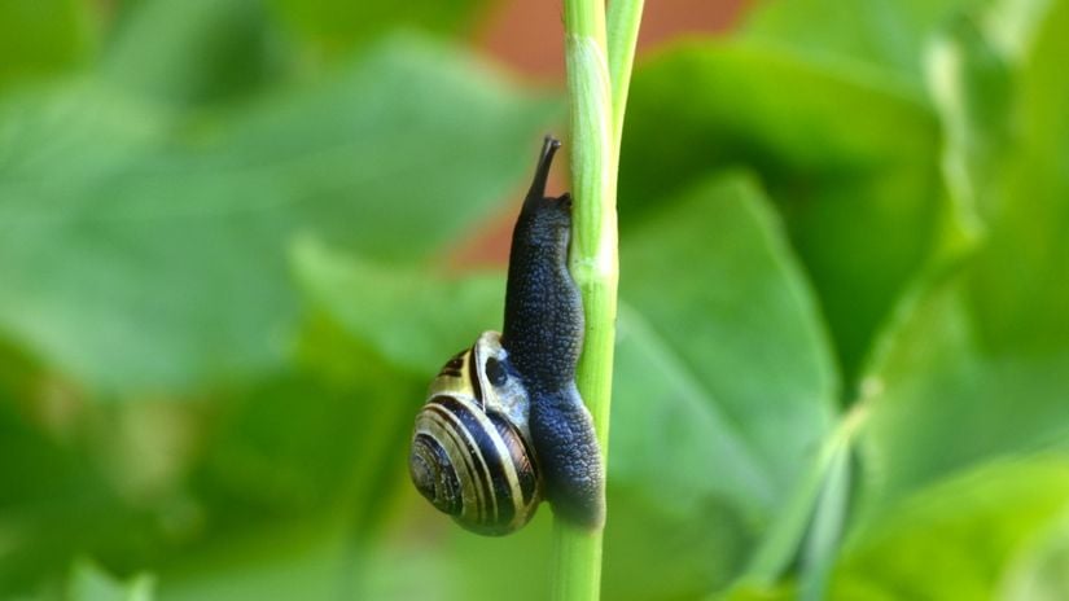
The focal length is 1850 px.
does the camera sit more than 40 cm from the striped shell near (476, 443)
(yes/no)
no
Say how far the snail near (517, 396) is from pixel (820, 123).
8 cm
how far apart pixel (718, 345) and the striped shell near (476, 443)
5 cm
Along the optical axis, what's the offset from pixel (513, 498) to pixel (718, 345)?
5 cm
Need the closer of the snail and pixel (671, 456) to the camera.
the snail
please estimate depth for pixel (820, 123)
25 cm
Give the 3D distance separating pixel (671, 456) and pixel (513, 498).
4 cm
